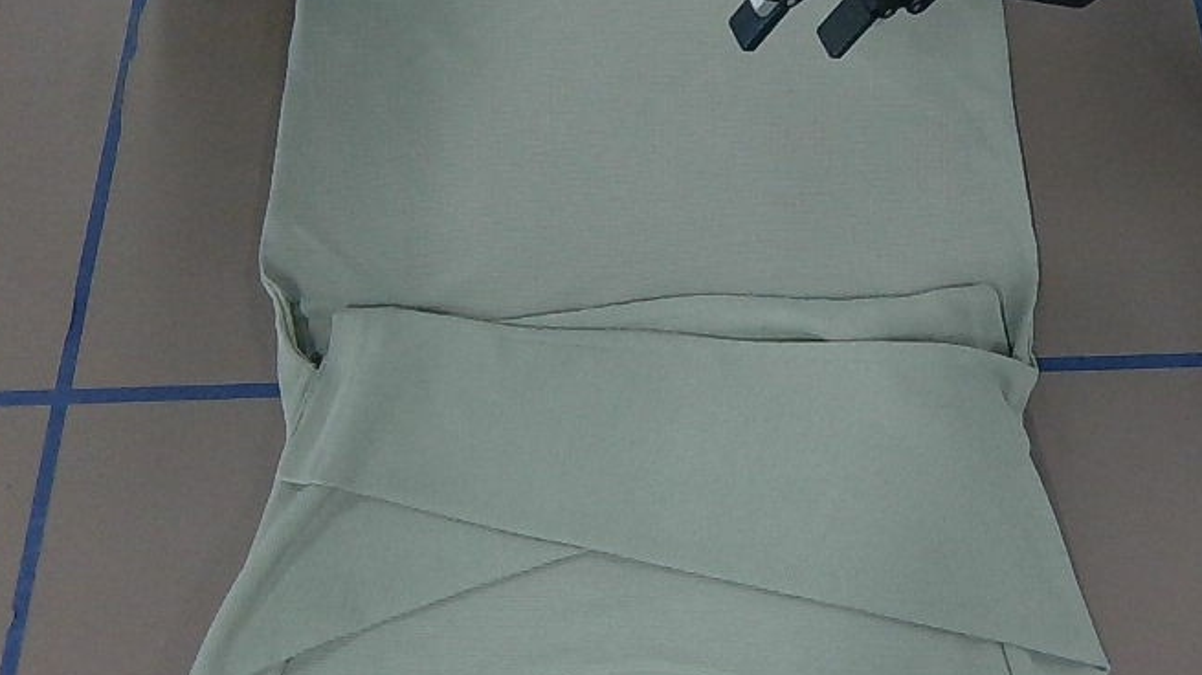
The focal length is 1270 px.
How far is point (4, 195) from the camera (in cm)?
86.3
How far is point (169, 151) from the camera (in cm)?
88.0
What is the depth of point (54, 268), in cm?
84.4
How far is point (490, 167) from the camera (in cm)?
88.4
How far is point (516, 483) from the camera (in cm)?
79.1
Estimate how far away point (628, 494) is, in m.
0.79
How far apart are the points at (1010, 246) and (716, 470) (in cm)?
25.6
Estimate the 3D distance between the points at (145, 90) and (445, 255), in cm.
25.4
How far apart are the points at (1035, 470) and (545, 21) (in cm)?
47.3
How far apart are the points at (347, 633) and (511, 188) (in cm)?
30.4
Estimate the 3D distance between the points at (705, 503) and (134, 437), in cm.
36.6
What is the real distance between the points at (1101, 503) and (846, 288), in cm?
21.4
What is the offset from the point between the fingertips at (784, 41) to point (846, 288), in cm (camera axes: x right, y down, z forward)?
4.4, 14.7, 15.0
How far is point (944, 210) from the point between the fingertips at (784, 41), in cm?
23.5
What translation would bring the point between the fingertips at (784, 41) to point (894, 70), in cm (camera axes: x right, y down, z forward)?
8.3, -0.9, 22.9
